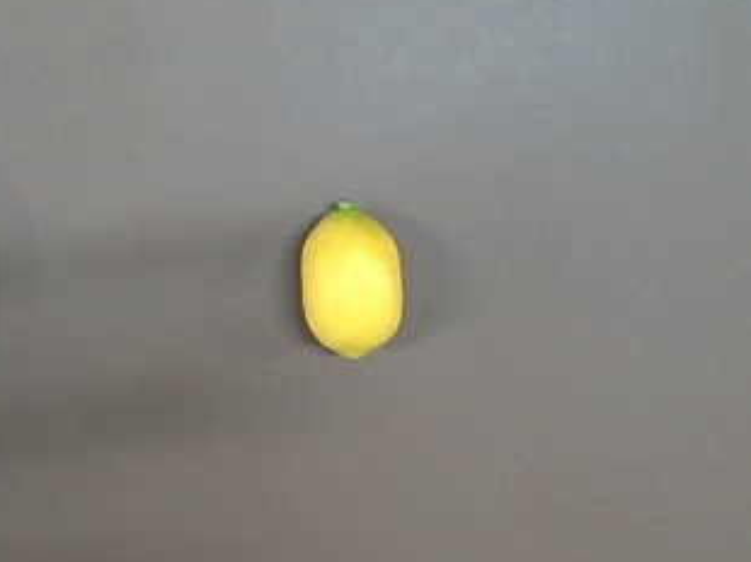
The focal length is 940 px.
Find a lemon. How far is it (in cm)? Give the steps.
Location: (352, 277)
Edge pixels: (352, 204), (352, 357)
Size in pixels = 357 - 204 = 153 px
Actual size ≈ 9.2 cm
Distance from the camera = focal length * actual size / size in pixels = 940 * 9.2 / 153 = 56.5 cm
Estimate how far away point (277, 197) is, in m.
0.588
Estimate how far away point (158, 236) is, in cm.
59.5
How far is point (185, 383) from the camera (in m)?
0.614
